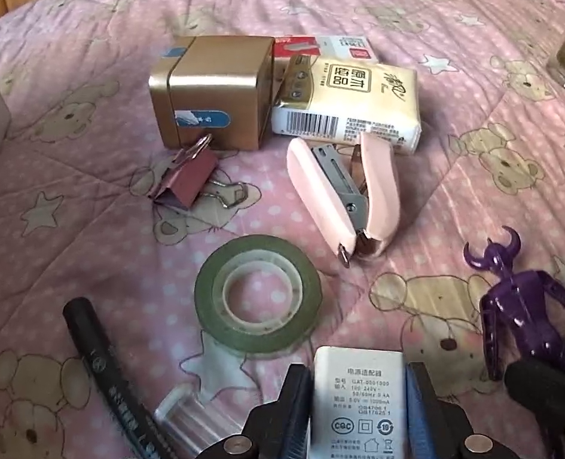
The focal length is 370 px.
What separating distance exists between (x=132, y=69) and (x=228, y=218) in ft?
0.52

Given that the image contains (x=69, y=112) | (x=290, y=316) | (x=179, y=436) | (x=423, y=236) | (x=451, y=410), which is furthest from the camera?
(x=69, y=112)

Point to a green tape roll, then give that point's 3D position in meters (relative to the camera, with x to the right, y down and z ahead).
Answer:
(259, 301), at (-0.009, 0.028, 0.142)

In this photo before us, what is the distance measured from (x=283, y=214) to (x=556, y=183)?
0.17 metres

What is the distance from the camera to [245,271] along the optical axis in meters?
0.15

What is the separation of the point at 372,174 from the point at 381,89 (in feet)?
0.20

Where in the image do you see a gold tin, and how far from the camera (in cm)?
(210,92), 15.5 cm

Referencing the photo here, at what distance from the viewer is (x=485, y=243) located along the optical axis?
0.16m

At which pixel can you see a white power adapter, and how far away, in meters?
(359, 415), 0.097 meters

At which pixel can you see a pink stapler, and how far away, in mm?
(353, 194), 148 mm

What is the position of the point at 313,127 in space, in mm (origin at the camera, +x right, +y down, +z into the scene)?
(14, -52, 183)

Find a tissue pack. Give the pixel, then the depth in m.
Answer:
(350,100), 0.174 m

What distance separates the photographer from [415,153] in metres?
0.19

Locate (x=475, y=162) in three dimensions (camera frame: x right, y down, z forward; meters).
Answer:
(0.108, -0.041, 0.189)

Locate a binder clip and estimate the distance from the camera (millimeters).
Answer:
[186, 178], 163 millimeters

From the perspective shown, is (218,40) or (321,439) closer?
(321,439)

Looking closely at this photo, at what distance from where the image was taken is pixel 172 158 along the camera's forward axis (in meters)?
0.18

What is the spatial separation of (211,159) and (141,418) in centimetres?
11.8

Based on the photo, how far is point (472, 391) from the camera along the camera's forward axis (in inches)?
4.72

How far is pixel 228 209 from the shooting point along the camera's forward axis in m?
0.17

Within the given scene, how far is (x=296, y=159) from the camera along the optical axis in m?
0.16

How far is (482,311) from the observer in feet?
0.44

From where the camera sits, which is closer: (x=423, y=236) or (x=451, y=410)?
(x=451, y=410)
